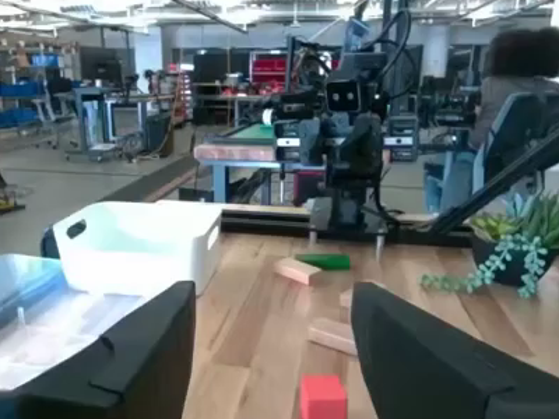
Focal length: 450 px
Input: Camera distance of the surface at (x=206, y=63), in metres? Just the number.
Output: 4.509
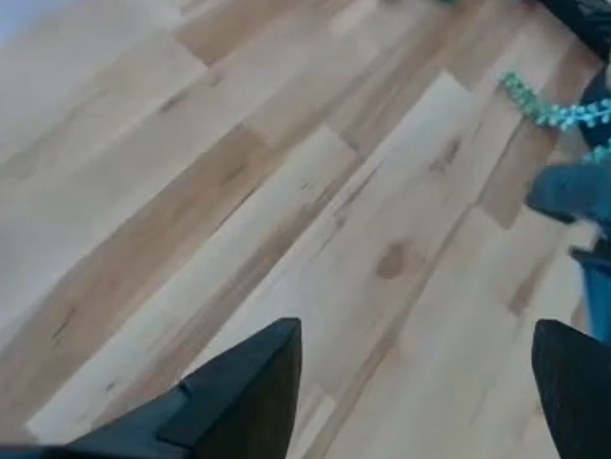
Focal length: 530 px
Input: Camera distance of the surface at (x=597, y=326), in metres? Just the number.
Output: 0.213
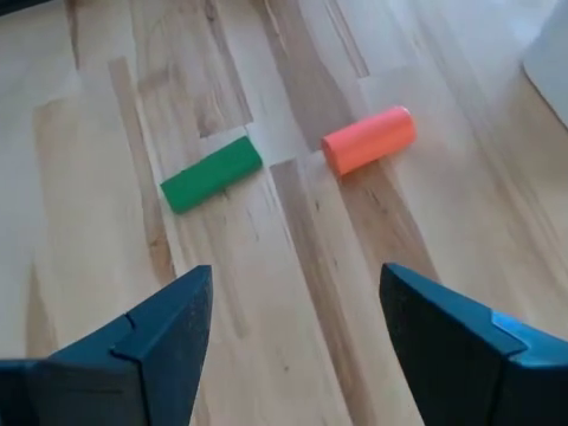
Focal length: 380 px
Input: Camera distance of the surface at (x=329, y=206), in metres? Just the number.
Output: 0.286
